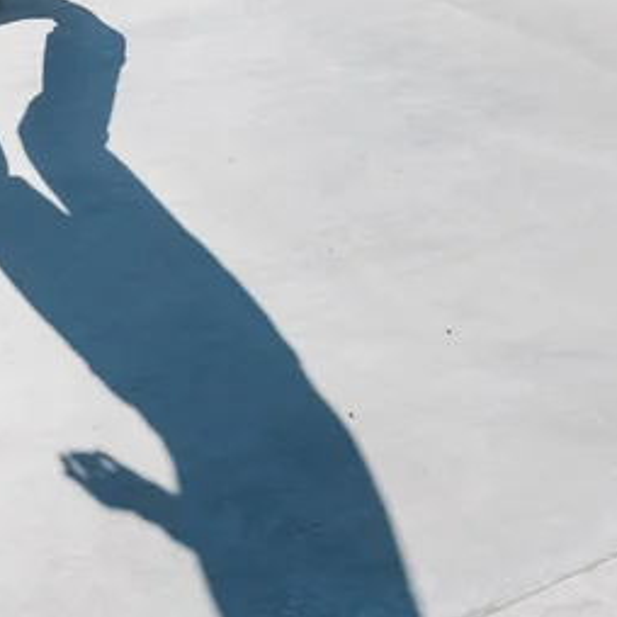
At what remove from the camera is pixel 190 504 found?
4.74m

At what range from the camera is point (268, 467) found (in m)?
4.87

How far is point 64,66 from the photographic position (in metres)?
6.57

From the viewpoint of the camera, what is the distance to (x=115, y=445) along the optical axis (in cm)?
491

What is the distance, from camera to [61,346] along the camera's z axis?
5.25 meters

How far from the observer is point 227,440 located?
4950mm

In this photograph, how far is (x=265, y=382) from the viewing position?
16.9ft

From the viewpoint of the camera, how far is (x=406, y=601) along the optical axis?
4.48 metres

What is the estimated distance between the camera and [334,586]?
4.51 meters
